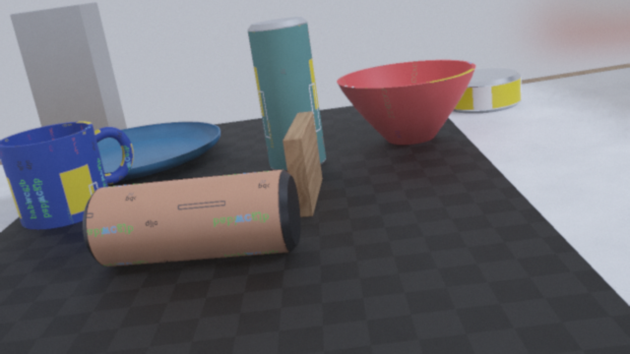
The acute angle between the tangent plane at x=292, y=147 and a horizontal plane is 90 deg.
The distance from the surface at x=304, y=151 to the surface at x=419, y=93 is 5.9 inches.
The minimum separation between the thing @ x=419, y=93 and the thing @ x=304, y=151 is 2.6 inches.
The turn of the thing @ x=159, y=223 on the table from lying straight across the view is 6 deg.
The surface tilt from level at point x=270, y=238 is 73 deg.
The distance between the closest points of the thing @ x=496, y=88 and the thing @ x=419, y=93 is 1.6 inches.
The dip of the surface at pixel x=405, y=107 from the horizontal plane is 58 deg.
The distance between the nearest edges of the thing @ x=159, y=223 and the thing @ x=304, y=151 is 1.0 inches.
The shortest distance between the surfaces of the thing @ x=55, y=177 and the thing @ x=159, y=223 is 3.5 inches.
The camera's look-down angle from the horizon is 18 deg.
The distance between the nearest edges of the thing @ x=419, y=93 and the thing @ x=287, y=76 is 1.1 inches.
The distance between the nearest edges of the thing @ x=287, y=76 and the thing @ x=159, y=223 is 5.0 inches.
